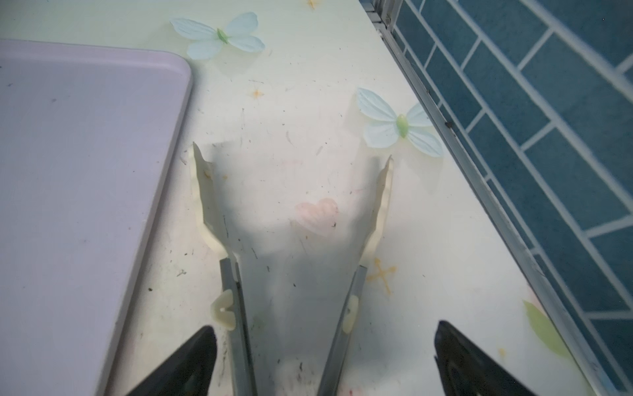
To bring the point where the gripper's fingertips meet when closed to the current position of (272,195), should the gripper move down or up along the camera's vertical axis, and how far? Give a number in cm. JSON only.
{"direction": "up", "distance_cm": 6.0}

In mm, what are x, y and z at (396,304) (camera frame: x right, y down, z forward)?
(55, 67, 165)

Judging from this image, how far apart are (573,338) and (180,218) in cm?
36.7

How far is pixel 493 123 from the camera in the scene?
0.265 m

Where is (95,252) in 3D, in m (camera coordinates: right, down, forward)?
(-0.157, 0.029, 0.154)

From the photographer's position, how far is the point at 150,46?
251mm

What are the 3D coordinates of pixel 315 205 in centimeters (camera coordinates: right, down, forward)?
(-0.5, -0.2, 19.2)

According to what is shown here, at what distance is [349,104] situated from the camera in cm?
24.8

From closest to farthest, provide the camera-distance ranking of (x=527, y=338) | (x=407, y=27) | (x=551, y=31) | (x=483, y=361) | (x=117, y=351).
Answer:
(x=483, y=361)
(x=117, y=351)
(x=527, y=338)
(x=551, y=31)
(x=407, y=27)

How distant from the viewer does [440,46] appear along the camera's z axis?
12.31 inches

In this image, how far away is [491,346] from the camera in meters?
0.160

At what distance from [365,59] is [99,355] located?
1.166 feet

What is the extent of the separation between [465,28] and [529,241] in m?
0.250

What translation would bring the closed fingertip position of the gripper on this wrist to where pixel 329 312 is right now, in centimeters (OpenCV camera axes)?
(0.6, 1.9, 6.3)

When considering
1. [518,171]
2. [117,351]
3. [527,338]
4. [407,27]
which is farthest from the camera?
[407,27]

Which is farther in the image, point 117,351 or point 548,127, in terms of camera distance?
point 548,127

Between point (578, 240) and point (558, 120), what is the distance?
0.347 feet

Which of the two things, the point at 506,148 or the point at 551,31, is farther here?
the point at 506,148

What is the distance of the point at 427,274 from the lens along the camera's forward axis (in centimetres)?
17.7

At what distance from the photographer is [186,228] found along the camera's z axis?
0.170 m

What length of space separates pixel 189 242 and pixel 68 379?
0.090 meters

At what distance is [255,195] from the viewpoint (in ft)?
0.620

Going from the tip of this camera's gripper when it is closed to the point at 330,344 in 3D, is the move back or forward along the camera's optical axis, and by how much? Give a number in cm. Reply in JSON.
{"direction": "forward", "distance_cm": 5.5}

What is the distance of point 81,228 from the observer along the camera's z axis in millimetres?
159

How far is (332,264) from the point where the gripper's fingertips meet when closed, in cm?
7.9

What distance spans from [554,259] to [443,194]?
5.47 inches

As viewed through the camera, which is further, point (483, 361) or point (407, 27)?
point (407, 27)
